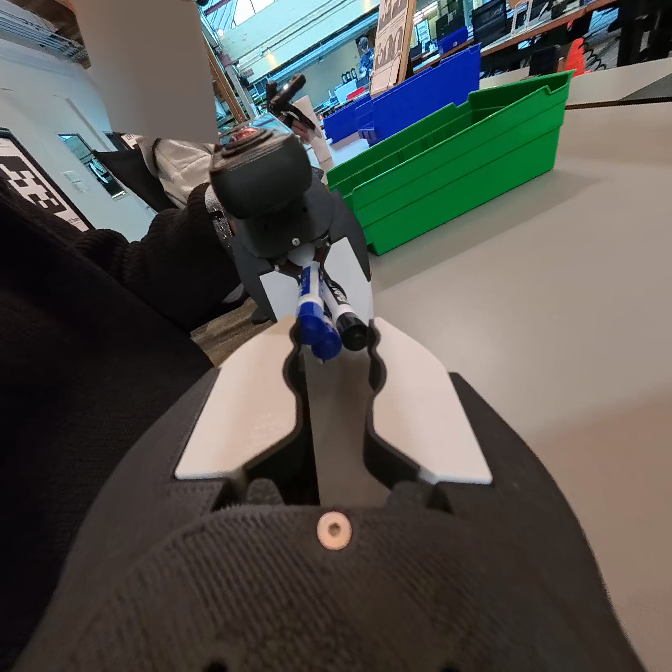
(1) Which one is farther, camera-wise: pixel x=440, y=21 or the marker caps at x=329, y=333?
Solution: Pixel x=440, y=21
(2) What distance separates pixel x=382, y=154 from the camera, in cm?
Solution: 51.1 cm
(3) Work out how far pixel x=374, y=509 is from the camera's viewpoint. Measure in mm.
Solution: 55 mm
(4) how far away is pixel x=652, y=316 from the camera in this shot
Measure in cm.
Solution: 18.9 cm
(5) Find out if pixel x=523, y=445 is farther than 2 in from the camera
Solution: Yes
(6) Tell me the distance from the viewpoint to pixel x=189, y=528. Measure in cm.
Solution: 5.0 cm
